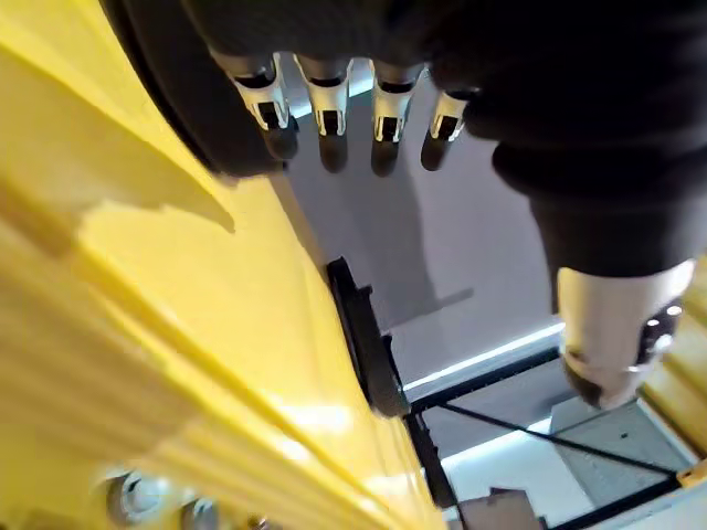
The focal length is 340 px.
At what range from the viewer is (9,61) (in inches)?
3.37

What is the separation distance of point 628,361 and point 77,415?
17.9 cm

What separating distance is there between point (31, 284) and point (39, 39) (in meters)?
0.079

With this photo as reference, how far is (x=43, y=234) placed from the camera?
8.0cm

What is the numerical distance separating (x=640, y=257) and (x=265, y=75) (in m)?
0.116

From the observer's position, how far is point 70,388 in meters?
0.098

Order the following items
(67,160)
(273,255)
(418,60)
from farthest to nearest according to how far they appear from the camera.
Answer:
1. (273,255)
2. (67,160)
3. (418,60)

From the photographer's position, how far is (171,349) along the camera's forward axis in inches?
4.33

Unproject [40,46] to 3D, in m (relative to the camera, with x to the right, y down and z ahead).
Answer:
(-0.095, -0.071, 0.100)

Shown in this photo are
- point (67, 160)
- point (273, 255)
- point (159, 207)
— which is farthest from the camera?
point (273, 255)

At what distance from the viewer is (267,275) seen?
23.6cm

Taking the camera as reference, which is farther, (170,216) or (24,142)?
(170,216)

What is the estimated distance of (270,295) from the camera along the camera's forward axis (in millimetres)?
223

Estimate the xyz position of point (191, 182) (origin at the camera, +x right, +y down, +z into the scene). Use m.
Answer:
(-0.085, -0.051, 0.174)

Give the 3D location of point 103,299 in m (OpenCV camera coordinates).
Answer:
(-0.068, 0.004, 0.092)

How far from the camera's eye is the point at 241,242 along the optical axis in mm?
211

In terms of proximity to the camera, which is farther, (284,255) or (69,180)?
(284,255)

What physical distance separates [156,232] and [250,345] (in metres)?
0.062

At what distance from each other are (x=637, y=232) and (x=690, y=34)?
40 mm

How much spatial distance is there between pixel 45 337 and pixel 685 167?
146 mm

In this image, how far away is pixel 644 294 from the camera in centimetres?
9.7

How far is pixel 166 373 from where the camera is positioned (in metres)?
0.108

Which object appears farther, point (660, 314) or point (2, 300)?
point (660, 314)
